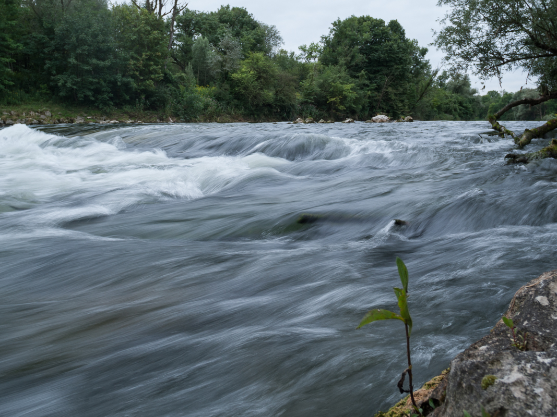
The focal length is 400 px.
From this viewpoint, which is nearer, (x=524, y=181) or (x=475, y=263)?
(x=475, y=263)

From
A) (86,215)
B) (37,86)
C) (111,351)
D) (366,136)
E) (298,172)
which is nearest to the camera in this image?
(111,351)

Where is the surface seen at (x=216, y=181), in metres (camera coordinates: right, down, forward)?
(-1.13, -0.50, 7.25)

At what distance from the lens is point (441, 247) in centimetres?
372

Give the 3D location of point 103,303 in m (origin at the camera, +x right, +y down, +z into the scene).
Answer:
(-1.26, 0.69, 2.86)

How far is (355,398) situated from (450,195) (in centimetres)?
419

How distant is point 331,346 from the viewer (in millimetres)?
2081

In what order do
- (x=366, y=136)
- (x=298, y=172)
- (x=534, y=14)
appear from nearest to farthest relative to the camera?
1. (x=298, y=172)
2. (x=534, y=14)
3. (x=366, y=136)

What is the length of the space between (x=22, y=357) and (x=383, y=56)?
1985 inches

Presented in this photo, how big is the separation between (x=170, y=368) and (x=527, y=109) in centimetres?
6081

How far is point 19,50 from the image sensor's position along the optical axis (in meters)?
25.8

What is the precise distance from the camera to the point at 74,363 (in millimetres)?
2103

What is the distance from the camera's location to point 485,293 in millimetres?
2605

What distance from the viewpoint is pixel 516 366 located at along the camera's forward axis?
0.93 m

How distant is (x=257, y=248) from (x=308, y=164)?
204 inches

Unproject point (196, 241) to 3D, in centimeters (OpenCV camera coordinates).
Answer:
(-88, 36, 430)

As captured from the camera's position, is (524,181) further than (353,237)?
Yes

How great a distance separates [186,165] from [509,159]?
6.06 m

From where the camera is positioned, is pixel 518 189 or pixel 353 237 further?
pixel 518 189

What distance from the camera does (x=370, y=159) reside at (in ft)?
30.0

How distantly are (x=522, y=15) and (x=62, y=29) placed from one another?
89.1 ft

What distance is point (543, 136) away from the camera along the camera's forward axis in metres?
9.64

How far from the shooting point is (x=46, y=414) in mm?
1719
